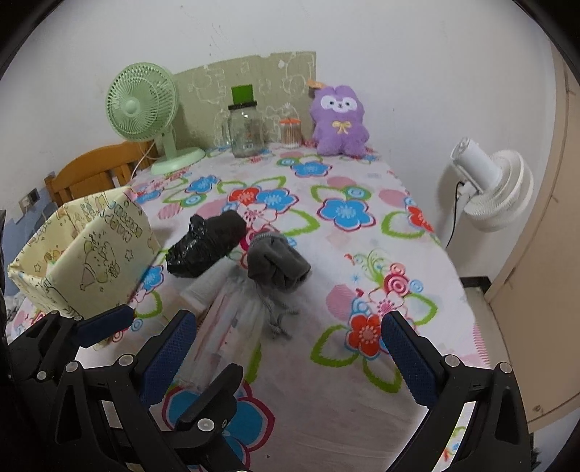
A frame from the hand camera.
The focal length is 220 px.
From the viewpoint of this photo, the point at [179, 390] is 0.134 m away.
As the crow flies, the small cotton-swab jar located at [290, 132] to the black plastic bag roll located at [203, 245] is 0.437 m.
The real-world distance between the green desk fan located at [141, 105] and the point at [179, 390] is approximately 0.551 m.
Of the grey drawstring pouch located at [277, 263] and the small cotton-swab jar located at [290, 132], the more distant from the viewpoint is the small cotton-swab jar.
The camera sees the black plastic bag roll located at [203, 245] at a depth of 0.223 m.
The purple plush toy located at [339, 121] has a depth from the camera of 0.454 m.
